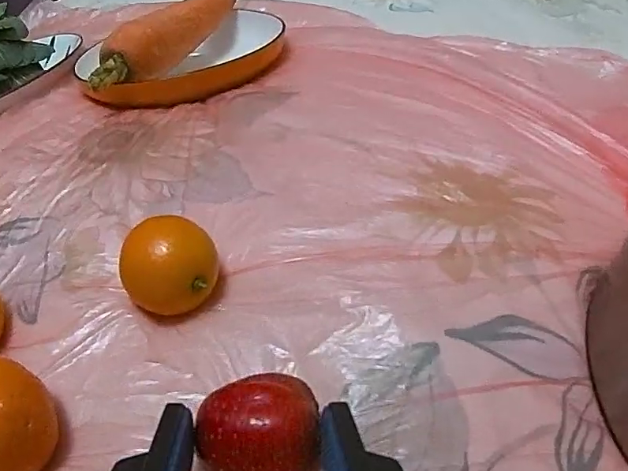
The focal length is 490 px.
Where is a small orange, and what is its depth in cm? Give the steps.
Pixel: (169, 264)
Opposite edges: (169, 214), (169, 317)
Apparent size = 317 - 214 = 103 px
Real size ≈ 3.8 cm
Depth = focal length * real size / apparent size = 490 * 3.8 / 103 = 18.1 cm
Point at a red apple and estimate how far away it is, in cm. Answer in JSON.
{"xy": [258, 432], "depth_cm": 11.3}
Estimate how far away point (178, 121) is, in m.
0.278
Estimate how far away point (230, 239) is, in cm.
20.0
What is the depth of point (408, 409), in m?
0.141
